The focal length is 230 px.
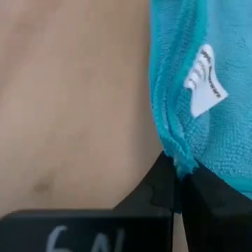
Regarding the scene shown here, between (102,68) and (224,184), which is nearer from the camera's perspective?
(224,184)

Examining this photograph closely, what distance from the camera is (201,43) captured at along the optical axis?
12.5 cm

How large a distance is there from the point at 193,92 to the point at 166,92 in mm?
14

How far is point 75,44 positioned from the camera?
12.8 cm

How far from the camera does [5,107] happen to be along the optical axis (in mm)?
110

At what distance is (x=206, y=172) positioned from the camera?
0.255ft

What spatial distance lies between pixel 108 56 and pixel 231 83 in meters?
0.075

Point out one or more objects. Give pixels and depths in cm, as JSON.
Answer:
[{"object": "white label", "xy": [204, 81], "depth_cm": 11.6}]

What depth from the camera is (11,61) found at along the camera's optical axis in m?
0.118

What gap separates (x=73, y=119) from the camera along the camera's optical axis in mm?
113

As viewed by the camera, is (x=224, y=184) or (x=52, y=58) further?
(x=52, y=58)

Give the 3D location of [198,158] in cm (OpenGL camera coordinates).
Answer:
(3.7, -1.7, -11.3)

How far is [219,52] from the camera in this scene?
135 mm

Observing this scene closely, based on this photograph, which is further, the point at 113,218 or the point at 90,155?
the point at 90,155

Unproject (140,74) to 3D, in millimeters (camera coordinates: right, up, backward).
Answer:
(9, 29, -128)

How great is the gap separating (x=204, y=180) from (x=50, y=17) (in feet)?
0.386

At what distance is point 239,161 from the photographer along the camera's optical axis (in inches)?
4.43

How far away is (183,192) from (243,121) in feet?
0.211
